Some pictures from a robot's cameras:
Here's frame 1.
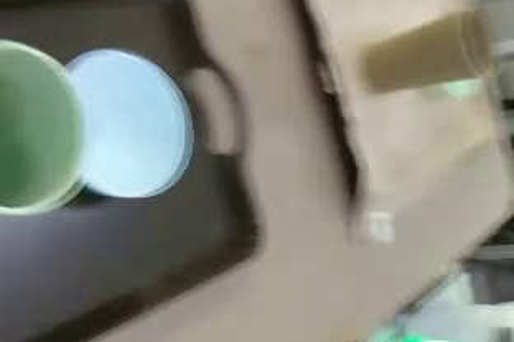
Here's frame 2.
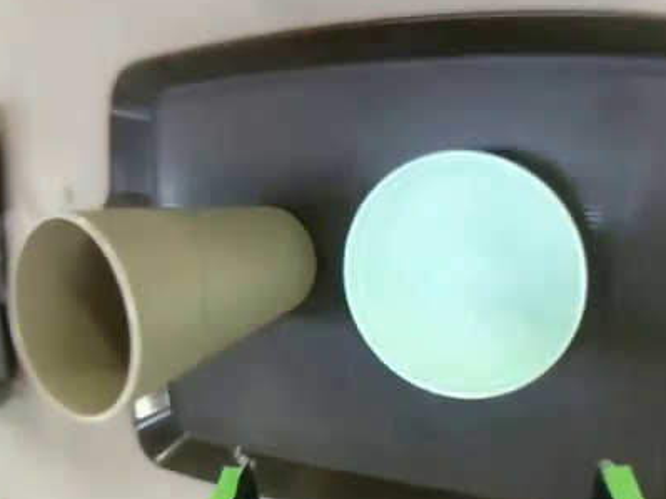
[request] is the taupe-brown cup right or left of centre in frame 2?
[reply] left
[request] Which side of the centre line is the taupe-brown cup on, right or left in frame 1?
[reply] right
